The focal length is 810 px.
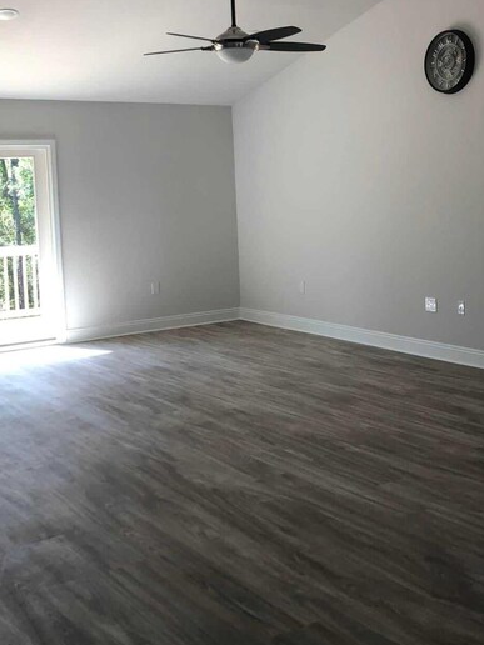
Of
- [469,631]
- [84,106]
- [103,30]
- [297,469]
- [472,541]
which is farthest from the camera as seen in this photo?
[84,106]

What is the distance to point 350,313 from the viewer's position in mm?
7680

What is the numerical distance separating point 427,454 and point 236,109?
5.66m

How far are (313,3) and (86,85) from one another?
2.47 m

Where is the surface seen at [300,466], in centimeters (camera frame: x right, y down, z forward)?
(31, 76, 435)

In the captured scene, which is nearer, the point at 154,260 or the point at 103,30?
the point at 103,30

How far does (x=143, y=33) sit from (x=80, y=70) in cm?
97

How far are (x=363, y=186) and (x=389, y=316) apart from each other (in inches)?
47.6

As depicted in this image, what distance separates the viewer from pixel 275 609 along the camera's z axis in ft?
9.64

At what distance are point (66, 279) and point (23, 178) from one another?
1102 millimetres

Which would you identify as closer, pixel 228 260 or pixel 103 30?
pixel 103 30

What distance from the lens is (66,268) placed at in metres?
8.29

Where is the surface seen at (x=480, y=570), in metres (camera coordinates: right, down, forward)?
(0.91, 0.94, 3.11)

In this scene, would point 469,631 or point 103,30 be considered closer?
point 469,631

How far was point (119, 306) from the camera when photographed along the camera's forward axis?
8685 mm

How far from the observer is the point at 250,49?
524 centimetres

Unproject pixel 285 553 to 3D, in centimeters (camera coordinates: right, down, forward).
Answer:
(18, 93, 337)

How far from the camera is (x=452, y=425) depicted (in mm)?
4907

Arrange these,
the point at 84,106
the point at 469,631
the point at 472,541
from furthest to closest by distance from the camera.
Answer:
the point at 84,106 → the point at 472,541 → the point at 469,631

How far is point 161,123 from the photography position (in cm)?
866

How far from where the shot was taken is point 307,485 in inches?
161

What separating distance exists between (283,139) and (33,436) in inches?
174

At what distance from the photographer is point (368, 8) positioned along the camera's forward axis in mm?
6841
